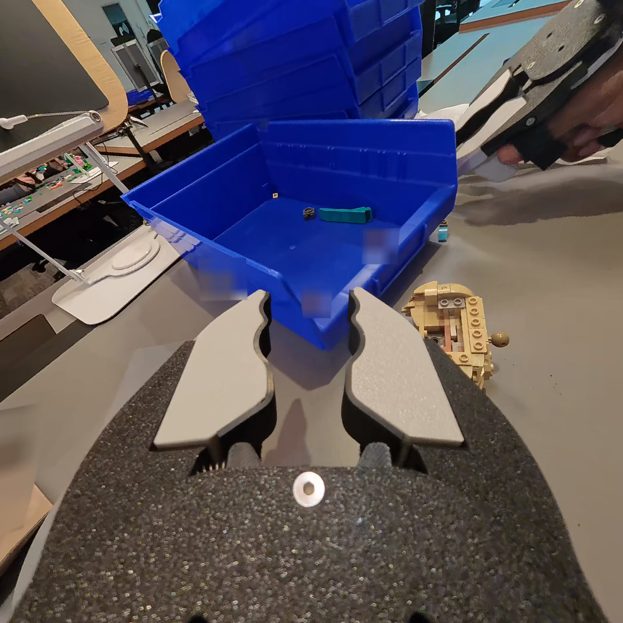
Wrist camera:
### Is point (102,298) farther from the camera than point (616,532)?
Yes

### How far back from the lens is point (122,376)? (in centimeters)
Around 26.2 centimetres

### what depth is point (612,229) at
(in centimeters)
Around 23.6 centimetres

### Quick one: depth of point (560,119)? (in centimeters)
Around 21.8 centimetres

